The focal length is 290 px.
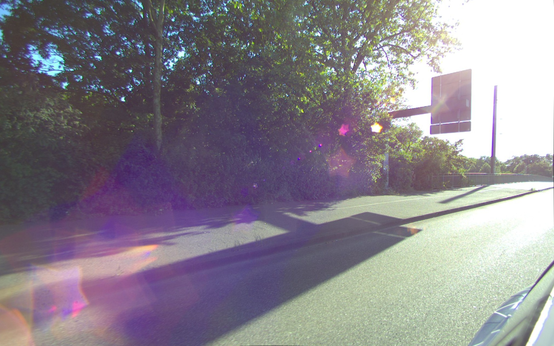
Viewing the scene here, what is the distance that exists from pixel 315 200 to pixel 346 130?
4.82 meters

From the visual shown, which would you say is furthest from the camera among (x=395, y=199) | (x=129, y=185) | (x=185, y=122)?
(x=395, y=199)

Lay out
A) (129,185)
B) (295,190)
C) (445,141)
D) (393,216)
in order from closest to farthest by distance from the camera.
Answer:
(129,185) < (393,216) < (295,190) < (445,141)

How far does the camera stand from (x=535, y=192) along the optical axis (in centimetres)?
2043

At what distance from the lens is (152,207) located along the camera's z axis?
8.30 meters

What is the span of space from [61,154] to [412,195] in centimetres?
1455

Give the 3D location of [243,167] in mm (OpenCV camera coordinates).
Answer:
(-1029, -56, 9932)

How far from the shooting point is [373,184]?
15.7 metres

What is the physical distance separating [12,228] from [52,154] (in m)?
1.78

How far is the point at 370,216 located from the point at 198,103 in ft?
20.0

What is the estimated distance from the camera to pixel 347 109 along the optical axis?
546 inches

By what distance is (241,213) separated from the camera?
810cm

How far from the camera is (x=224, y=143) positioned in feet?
29.8

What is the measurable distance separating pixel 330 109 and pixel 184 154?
7.59m

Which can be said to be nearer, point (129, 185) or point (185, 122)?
point (129, 185)

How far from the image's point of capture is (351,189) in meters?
13.8

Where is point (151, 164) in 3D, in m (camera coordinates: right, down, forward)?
(-3.45, -0.13, 8.14)

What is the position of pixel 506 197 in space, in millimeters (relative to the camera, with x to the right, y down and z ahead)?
(13257, 1497, 16251)

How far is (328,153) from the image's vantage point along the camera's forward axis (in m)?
15.1

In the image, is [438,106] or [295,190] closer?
[295,190]

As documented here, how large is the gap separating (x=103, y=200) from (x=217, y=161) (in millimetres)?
3412

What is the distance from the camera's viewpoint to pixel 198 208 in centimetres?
870
